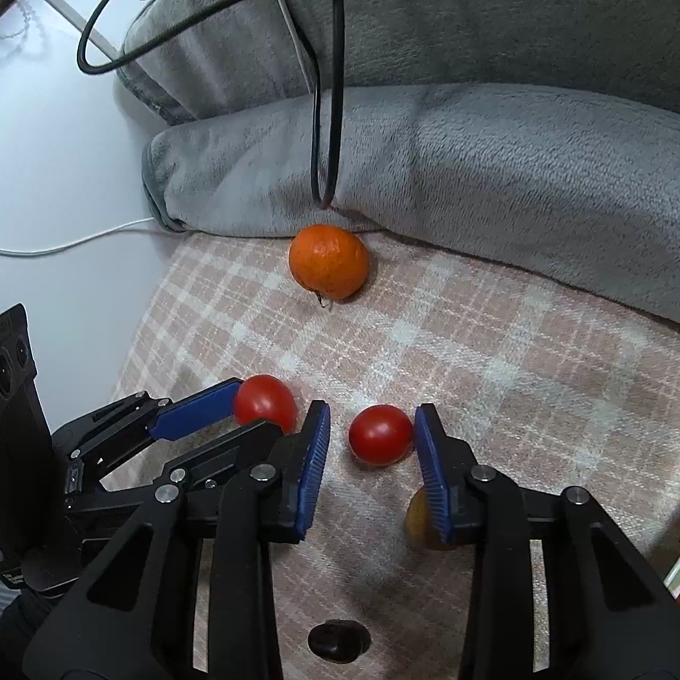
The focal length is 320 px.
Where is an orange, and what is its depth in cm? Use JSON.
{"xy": [328, 261], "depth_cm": 14.4}
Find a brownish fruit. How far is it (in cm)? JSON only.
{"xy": [420, 523], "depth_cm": 9.5}
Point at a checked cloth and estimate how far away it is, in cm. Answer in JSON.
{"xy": [522, 366], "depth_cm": 12.1}
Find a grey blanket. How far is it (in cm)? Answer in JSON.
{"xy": [522, 173], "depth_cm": 9.1}
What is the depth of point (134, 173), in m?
0.233
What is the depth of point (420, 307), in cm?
14.9
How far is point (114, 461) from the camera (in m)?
0.120
